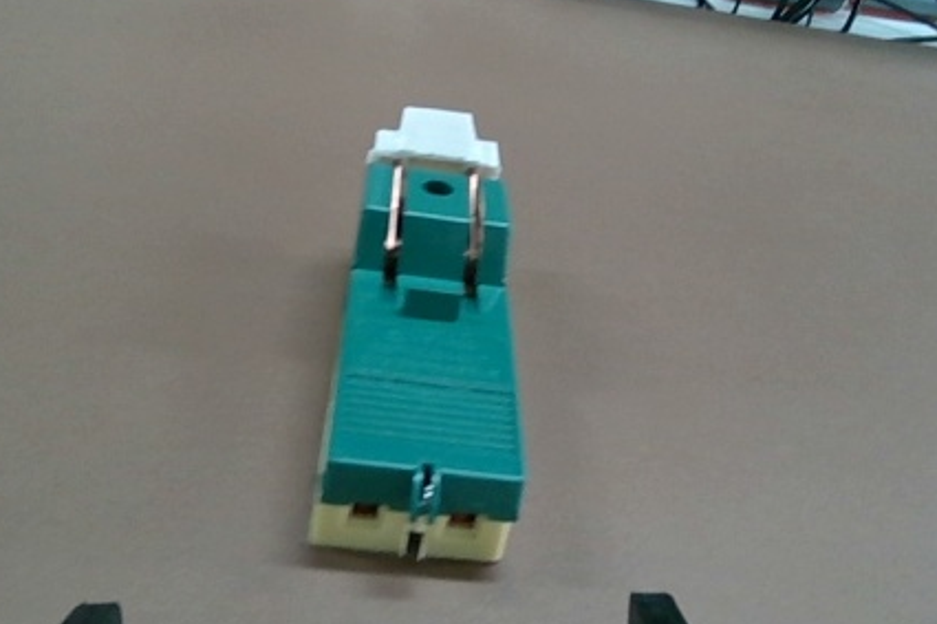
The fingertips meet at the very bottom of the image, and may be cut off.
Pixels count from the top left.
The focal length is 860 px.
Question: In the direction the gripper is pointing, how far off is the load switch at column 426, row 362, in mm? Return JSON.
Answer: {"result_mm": 40}

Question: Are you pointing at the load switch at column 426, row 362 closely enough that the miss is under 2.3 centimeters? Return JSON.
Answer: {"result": false}

